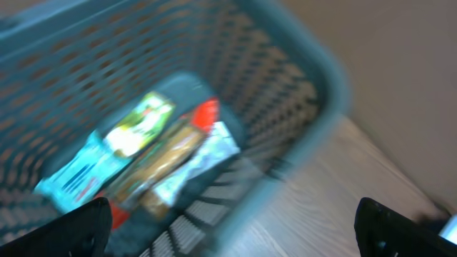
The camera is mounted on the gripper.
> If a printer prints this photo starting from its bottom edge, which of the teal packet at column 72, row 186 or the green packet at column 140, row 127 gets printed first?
the teal packet
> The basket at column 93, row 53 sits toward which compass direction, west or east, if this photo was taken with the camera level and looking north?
west
